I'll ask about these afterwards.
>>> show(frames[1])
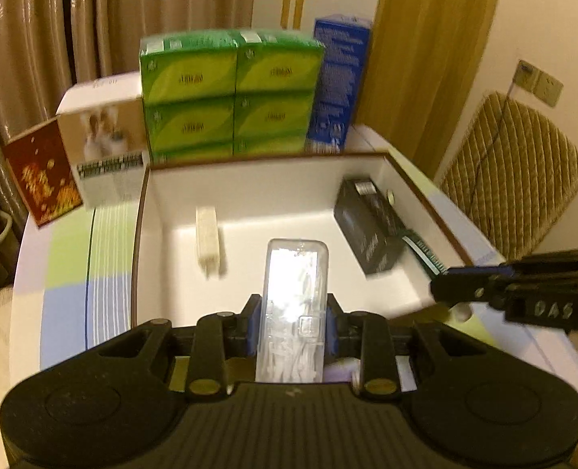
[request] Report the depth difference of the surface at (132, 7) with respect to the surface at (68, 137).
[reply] 505 millimetres
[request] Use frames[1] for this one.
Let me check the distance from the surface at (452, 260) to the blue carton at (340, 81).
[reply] 335 millimetres
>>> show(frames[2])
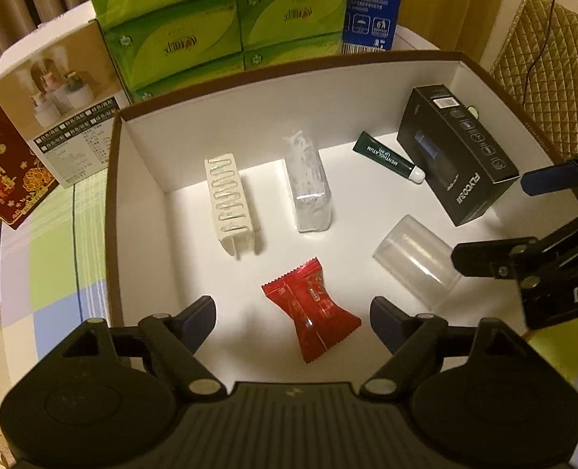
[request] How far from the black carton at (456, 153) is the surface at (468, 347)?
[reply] 212 millimetres
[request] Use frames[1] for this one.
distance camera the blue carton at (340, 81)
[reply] 452 millimetres
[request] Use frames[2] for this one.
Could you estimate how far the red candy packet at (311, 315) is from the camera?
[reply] 221 millimetres
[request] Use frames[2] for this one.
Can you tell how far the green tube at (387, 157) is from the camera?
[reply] 296 millimetres
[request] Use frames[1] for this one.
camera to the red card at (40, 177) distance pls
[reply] 333 millimetres
